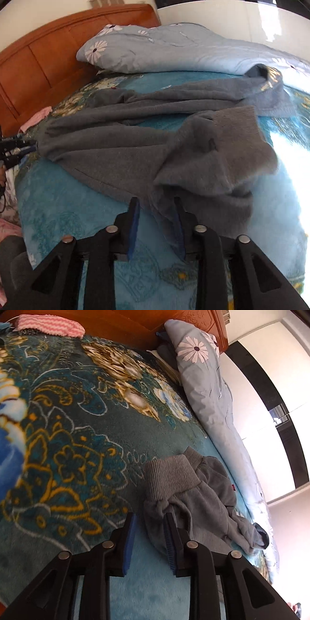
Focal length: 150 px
Give me the range from the camera to point (x=51, y=435).
Answer:
Roughly 5.1 inches
which one closer to camera, the grey garment at (x=207, y=500) or the teal floral blanket at (x=62, y=429)?
Answer:
The teal floral blanket
I want the one farther from the camera, point (x=177, y=438) or point (x=234, y=405).
Answer:
Point (x=234, y=405)
distance camera point (x=100, y=389)
Answer:
Roughly 9.1 inches
Give the 3D distance separating the teal floral blanket at (x=62, y=429) and the grey garment at (x=207, y=500).
Answer:
Roughly 8.1 inches
So how far away from us is point (x=65, y=544) in this picture?
Answer:
Roughly 3.7 inches
